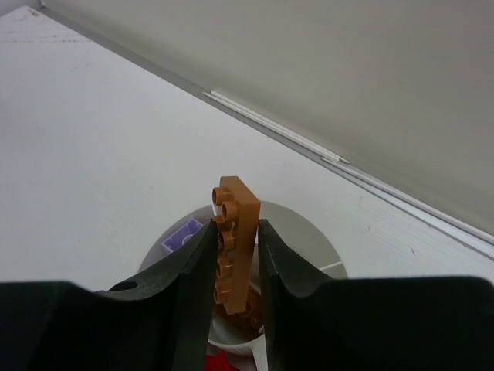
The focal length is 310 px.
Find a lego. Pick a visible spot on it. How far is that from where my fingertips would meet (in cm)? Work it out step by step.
Where the fingertips would meet: at (237, 227), depth ≈ 14.9 cm
Lego: at (237, 222), depth ≈ 13.3 cm
Ahead = object depth − fingertip depth = 13.3 − 14.9 = -1.6 cm
Right of the fingertips ≈ 0.0 cm
Down from the fingertips ≈ -0.4 cm
Distance = √(ahead² + right² + down²) = √((-1.6)² + 0.0² + (-0.4)²) = 1.6 cm
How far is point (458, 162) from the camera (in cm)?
28.3
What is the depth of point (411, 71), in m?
0.251
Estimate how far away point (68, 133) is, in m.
0.423
